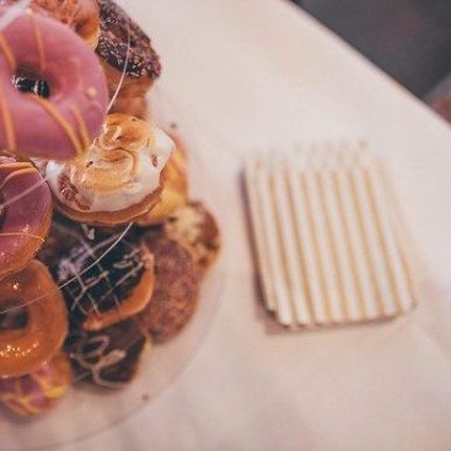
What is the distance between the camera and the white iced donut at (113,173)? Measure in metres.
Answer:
about 0.609 m
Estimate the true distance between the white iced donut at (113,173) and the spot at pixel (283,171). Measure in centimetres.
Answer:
about 25.6 cm
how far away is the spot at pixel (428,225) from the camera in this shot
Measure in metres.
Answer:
about 0.812 m
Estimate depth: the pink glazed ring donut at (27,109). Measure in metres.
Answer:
about 0.498 m
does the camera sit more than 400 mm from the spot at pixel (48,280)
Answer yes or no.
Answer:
yes
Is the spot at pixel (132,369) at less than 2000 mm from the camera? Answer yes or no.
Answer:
yes
